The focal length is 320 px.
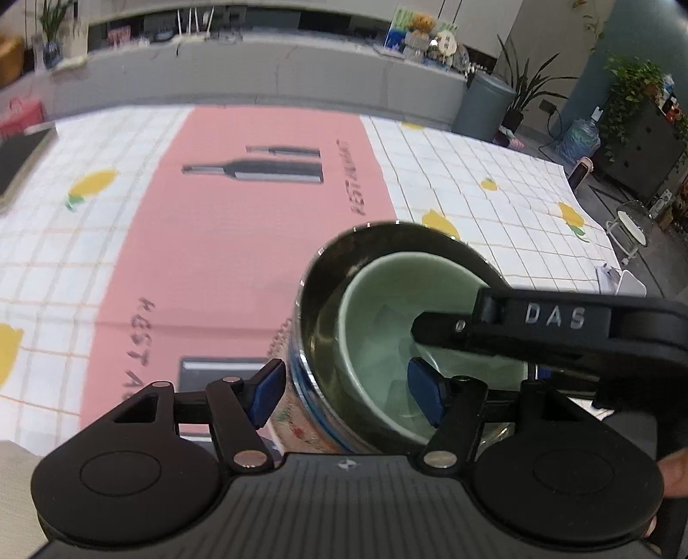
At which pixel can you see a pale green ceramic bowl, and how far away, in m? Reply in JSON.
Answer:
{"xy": [380, 341], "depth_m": 0.147}

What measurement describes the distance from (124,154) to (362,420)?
0.44 m

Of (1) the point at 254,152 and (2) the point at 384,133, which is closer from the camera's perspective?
(1) the point at 254,152

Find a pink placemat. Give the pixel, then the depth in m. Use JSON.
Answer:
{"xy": [241, 241], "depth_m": 0.288}

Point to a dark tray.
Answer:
[16,159]

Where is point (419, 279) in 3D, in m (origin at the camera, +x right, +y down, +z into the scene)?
(0.036, 0.000, 0.151)

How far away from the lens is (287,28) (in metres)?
1.32

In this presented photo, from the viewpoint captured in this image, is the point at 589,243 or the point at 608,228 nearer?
the point at 589,243

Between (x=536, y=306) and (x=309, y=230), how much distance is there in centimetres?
25.0

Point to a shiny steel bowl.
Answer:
(328,276)

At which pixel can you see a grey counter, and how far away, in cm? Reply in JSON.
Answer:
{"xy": [267, 72], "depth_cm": 129.0}

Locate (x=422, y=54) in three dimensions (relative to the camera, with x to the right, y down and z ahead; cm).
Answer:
(41.0, -119.2, 137.8)

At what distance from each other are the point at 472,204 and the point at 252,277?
30.9cm

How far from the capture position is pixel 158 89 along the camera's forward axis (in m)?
1.21

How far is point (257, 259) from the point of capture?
0.28 meters

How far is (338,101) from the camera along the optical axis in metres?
1.47

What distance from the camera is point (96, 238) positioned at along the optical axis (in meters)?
0.25

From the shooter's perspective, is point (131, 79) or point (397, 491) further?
point (131, 79)

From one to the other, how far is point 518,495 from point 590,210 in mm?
2134

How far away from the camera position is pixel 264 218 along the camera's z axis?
1.021 feet

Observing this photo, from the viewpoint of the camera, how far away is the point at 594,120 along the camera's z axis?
1.65m

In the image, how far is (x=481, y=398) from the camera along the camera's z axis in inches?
3.39

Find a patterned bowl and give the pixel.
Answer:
(297, 421)
